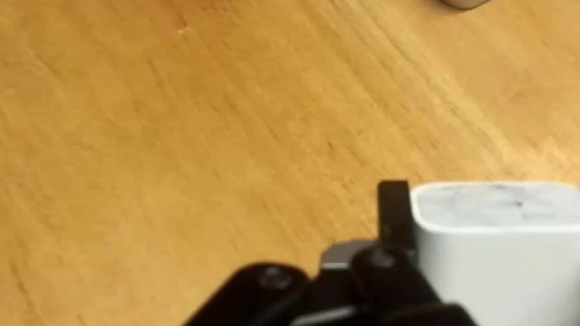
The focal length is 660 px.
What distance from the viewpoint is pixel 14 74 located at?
246 mm

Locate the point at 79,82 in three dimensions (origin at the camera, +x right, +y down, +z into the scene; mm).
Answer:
(-71, -27, 244)

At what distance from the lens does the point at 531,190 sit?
0.157 metres

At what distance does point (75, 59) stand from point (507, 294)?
0.176 meters

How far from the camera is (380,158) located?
0.747ft

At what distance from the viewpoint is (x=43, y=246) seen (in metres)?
0.209

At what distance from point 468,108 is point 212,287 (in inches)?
4.44

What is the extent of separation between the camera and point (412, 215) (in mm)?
145

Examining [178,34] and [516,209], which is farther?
[178,34]

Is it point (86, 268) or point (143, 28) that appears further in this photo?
point (143, 28)

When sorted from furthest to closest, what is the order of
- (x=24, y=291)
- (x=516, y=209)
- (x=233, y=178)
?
(x=233, y=178)
(x=24, y=291)
(x=516, y=209)

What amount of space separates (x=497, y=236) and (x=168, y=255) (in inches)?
4.20

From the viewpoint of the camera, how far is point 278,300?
0.364 ft

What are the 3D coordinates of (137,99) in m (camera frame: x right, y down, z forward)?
(-0.051, -0.022, 0.241)

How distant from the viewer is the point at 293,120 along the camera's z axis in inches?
9.31

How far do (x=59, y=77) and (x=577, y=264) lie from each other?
7.27 inches

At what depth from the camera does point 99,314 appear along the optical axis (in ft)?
0.645

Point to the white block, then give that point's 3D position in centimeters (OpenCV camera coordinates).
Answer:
(509, 292), at (4.9, 2.9, 14.2)
